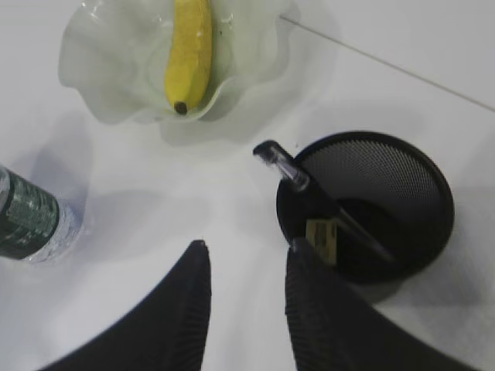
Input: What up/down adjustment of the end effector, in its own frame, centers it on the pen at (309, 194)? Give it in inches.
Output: 1.0 in down.
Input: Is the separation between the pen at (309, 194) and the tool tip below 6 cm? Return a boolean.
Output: False
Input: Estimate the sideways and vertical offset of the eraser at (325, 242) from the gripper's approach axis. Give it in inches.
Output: 2.2 in to the right, 3.0 in down.
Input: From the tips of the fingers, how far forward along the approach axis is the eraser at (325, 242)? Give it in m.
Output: 0.113 m.
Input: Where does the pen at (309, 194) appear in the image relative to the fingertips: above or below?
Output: Above.
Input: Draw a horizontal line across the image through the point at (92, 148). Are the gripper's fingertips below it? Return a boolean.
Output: True.
